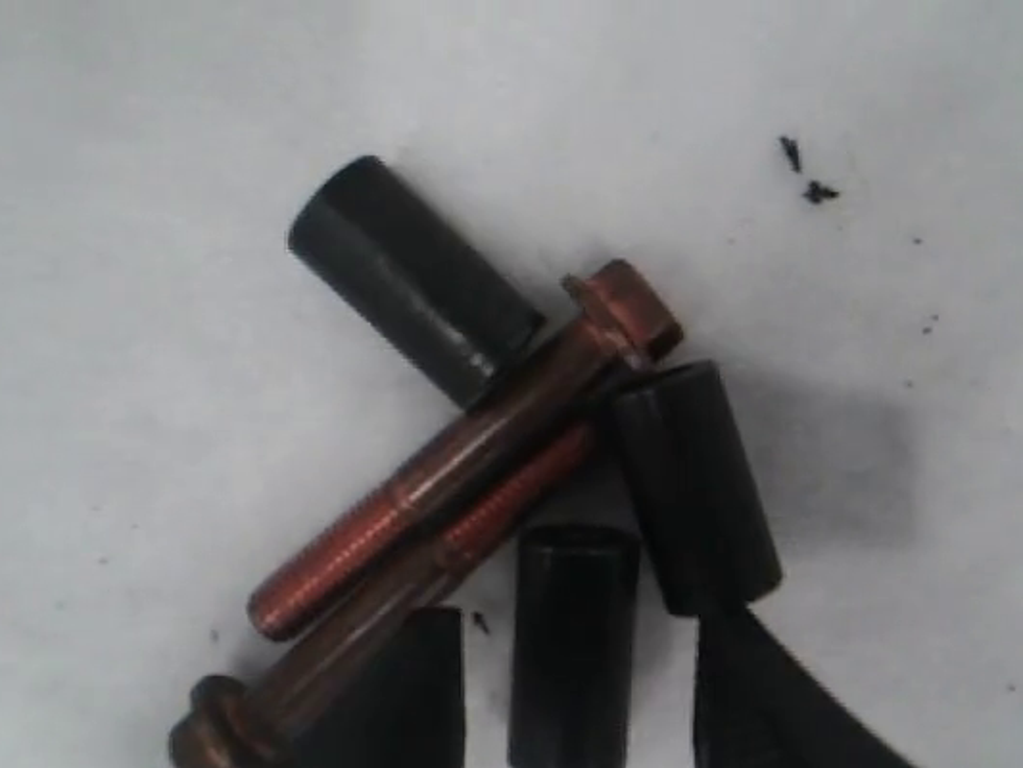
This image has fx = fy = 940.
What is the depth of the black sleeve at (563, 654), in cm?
13.4
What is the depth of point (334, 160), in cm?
13.8
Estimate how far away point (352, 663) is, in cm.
13.5
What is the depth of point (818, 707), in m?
0.09
